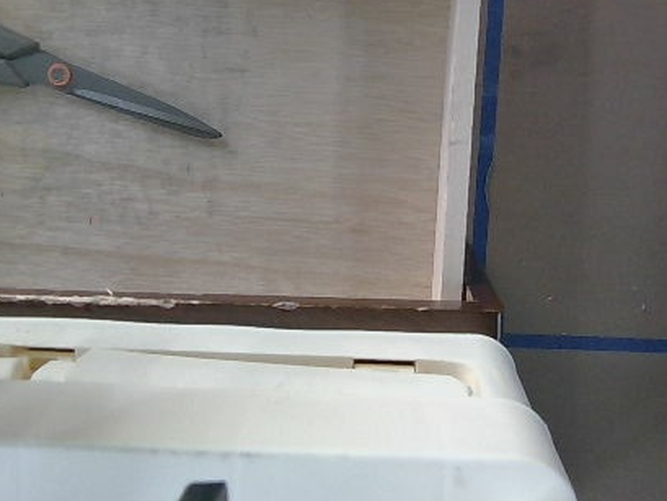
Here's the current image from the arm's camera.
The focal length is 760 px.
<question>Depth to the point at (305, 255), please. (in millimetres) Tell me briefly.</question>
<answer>The camera depth at the point at (305, 255) is 370mm.</answer>
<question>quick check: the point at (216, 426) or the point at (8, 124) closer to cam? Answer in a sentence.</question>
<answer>Of the point at (216, 426) and the point at (8, 124), the one in front from the camera's view is the point at (216, 426).</answer>
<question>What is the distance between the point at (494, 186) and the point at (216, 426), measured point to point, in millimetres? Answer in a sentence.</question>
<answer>Between the point at (494, 186) and the point at (216, 426), the distance is 315mm.</answer>
